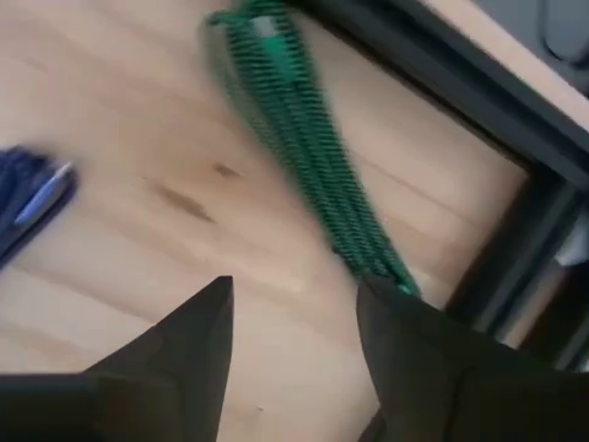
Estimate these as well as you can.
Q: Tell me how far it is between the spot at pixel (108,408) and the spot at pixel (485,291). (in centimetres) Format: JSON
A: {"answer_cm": 19.8}
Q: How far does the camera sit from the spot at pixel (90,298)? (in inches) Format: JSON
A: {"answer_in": 6.2}
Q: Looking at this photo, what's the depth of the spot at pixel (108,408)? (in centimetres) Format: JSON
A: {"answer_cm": 3.4}
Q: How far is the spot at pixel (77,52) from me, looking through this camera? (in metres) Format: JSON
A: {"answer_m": 0.135}
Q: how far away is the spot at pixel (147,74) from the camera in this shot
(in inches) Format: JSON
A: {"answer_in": 5.6}
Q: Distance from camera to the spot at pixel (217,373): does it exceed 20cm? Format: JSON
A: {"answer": false}
